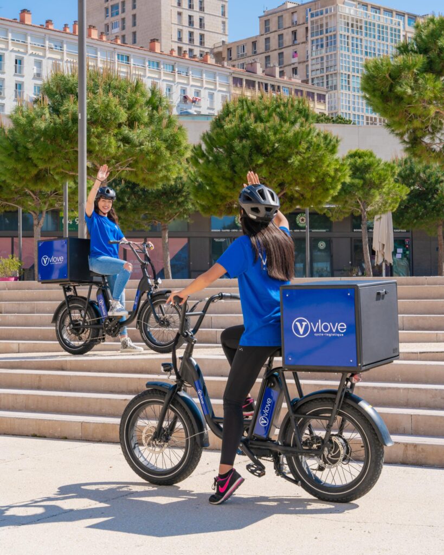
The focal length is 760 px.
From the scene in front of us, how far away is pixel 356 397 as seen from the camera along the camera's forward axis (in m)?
4.50

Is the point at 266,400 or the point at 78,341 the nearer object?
the point at 266,400

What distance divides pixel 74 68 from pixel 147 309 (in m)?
13.1

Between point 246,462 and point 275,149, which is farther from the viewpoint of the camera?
point 275,149

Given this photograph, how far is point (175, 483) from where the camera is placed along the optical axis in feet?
16.8

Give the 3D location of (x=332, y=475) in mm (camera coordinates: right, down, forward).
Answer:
(671, 1198, 4633)

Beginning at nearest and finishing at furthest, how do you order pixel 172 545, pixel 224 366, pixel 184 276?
pixel 172 545 < pixel 224 366 < pixel 184 276

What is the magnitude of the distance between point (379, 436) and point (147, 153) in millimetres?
14770

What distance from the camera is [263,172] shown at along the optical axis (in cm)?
2386

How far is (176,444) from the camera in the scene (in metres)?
5.02

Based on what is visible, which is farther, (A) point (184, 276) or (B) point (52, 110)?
(A) point (184, 276)

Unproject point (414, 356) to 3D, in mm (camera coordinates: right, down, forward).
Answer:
(1849, 763, 7340)

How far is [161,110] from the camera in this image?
64.5 ft

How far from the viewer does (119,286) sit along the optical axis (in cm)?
861

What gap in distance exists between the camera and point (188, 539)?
404 centimetres

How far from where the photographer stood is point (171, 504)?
4738mm

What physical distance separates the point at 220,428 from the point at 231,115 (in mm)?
21467

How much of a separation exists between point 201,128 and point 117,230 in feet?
102

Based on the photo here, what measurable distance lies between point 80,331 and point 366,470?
5211 millimetres

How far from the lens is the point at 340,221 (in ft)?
135

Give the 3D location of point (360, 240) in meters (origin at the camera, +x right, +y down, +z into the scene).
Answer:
(7.56, -1.99, 41.59)

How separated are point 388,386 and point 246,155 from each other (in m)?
18.2

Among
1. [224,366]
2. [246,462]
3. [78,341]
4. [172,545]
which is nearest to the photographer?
[172,545]
